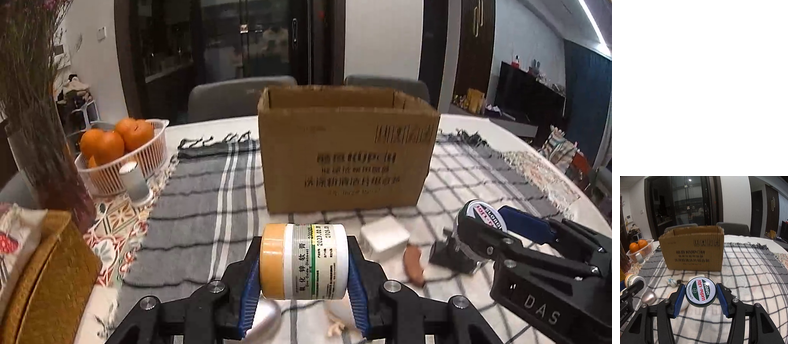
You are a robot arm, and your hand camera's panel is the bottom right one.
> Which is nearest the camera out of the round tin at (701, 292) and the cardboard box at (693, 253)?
The round tin
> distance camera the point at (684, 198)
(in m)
Approximately 1.184 m
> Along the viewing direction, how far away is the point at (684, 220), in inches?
Approximately 57.9 in
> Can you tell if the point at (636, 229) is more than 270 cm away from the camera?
No
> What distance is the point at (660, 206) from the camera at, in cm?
Approximately 217.5 cm
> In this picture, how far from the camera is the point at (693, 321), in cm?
Approximately 16.3 cm
